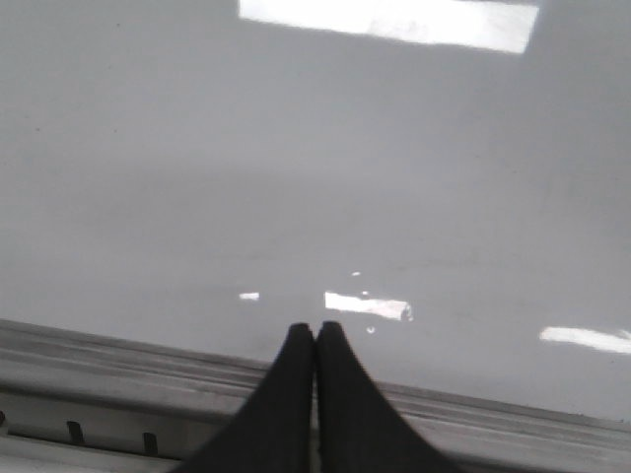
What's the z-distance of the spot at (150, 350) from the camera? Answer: 15.5 cm
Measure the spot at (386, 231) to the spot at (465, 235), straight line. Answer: 2.6 cm
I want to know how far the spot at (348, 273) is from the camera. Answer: 15.9 cm
